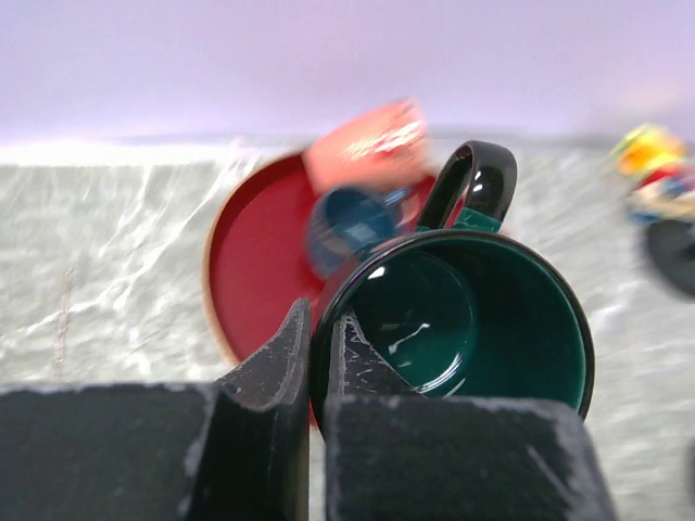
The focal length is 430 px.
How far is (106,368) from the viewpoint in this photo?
0.328m

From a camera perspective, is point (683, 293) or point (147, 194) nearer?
point (147, 194)

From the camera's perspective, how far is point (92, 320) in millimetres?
343

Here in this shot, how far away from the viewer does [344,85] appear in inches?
17.97

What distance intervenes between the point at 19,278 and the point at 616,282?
0.598 m

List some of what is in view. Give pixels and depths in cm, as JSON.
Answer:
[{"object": "terracotta-pink mug", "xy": [369, 147], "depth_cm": 38.9}, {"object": "glossy round red plate", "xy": [255, 271], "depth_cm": 39.1}, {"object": "dark green glazed ceramic mug", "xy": [467, 326], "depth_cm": 18.2}, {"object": "dark blue ceramic mug", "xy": [348, 223], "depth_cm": 40.3}]

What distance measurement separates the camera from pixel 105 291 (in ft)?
1.171

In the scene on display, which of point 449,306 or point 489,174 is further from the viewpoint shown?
point 449,306

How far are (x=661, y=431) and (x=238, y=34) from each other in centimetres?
54.3

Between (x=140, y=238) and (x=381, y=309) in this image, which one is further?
(x=140, y=238)

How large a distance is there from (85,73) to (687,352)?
26.23 inches

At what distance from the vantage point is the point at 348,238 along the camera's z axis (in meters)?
0.405

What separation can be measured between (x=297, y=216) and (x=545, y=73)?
34.0 centimetres

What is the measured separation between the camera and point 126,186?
0.410 m

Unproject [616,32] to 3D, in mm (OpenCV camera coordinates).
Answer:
(294, -252, 458)

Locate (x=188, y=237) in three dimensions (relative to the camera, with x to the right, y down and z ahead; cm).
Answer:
(-14.8, -2.4, 39.8)

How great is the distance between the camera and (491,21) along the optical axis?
1.368 feet

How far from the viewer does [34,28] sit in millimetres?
333
